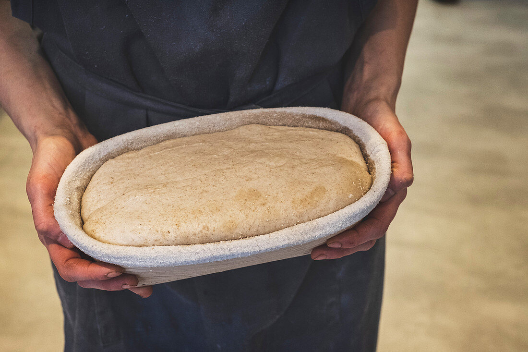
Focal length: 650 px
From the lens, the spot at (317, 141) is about 642 millimeters away.
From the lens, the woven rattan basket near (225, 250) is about 521 millimeters away.
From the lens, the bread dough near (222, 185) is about 583 millimeters away.
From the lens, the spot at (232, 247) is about 522 millimeters away.
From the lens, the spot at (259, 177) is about 590 millimeters away.
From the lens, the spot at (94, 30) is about 611 millimeters away.
